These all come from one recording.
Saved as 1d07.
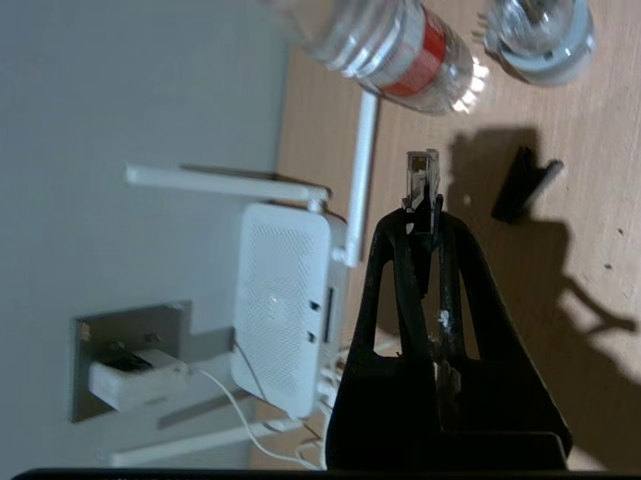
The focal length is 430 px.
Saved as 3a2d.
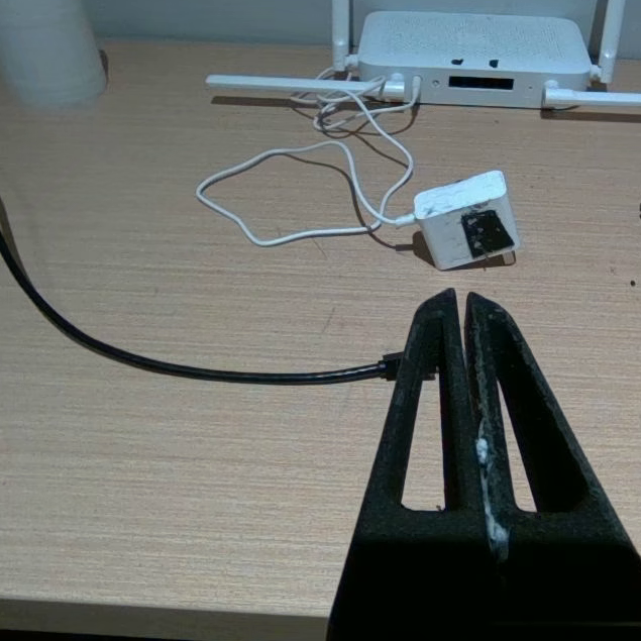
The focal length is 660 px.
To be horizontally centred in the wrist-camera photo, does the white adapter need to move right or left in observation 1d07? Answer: right
